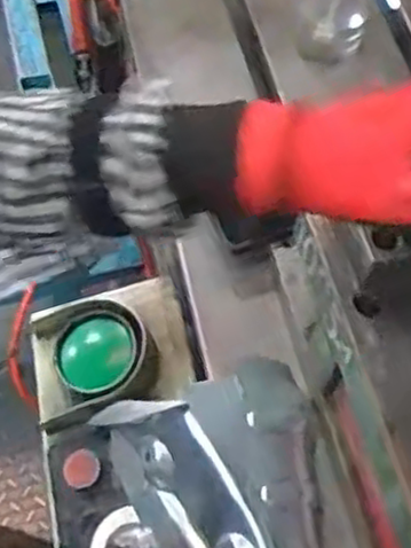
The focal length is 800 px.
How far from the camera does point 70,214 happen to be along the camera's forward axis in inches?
15.26

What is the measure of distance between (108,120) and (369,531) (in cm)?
36.6

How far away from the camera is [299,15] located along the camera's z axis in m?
0.901

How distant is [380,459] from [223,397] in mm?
116

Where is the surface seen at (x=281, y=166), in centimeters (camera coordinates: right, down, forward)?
(3.5, -5.0, 37.0)

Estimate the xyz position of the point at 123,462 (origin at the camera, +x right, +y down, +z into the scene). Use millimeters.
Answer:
(-65, 146, 639)

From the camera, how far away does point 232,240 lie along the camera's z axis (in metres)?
0.676

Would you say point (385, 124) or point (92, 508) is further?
point (92, 508)

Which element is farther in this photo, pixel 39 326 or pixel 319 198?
pixel 39 326

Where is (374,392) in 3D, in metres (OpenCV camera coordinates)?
(0.110, 0.076, 0.535)

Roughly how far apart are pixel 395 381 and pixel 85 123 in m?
0.278

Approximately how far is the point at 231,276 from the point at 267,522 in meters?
0.219

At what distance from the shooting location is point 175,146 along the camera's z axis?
39.9cm

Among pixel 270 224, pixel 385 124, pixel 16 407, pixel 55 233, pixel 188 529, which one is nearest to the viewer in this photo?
pixel 385 124

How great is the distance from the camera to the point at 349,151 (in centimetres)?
35.5

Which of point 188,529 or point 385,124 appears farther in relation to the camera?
point 188,529

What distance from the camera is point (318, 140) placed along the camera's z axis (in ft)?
1.186

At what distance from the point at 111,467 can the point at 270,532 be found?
14.9cm

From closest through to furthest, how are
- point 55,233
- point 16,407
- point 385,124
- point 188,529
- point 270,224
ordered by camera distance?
point 385,124, point 55,233, point 188,529, point 270,224, point 16,407

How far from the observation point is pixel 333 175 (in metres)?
0.358

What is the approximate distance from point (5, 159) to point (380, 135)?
0.173 metres

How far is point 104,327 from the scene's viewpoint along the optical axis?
723 millimetres

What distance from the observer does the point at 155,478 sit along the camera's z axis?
60.7 cm
